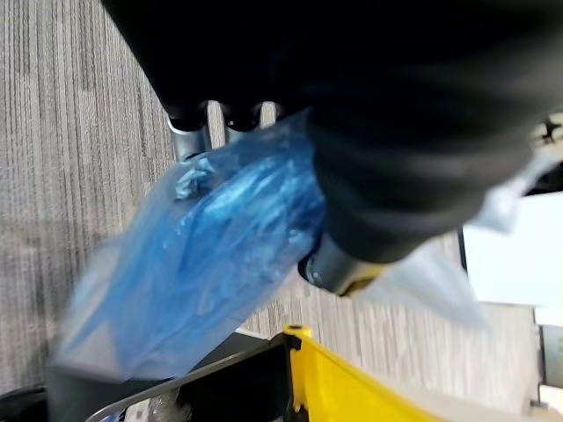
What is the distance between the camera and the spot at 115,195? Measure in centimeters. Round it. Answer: The depth is 55 cm.
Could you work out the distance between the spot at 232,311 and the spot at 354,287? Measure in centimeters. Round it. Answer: approx 7 cm
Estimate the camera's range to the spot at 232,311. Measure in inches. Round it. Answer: Maybe 6 in.
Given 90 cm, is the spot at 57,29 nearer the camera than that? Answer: Yes.
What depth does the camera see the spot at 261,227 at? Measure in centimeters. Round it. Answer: Close to 10 cm.
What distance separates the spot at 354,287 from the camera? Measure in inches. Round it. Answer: I'd estimate 4 in.
